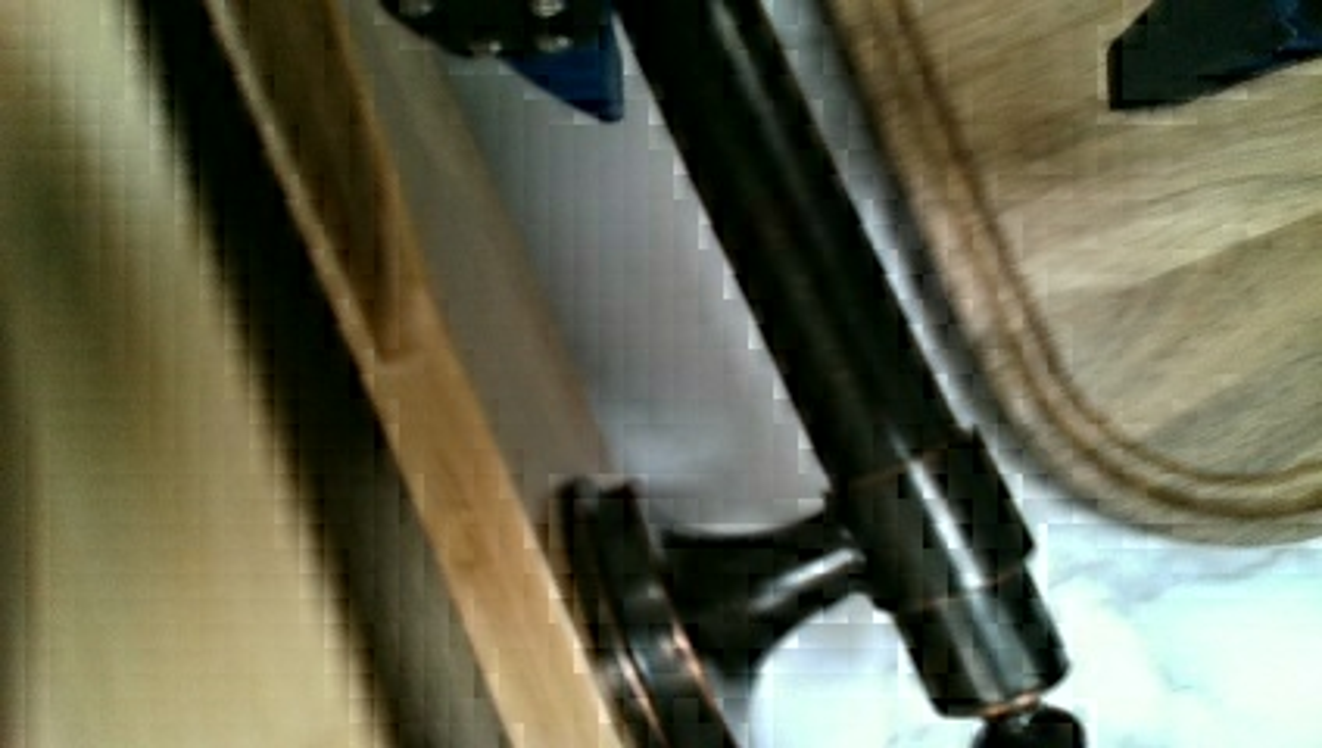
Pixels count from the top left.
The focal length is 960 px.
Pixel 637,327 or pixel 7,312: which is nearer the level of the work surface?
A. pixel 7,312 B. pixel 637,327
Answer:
B. pixel 637,327
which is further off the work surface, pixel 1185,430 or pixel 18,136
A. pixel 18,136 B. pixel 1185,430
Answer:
A. pixel 18,136
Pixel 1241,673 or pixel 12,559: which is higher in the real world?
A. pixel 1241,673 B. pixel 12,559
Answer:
B. pixel 12,559
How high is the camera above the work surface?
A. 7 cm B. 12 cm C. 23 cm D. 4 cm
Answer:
C. 23 cm
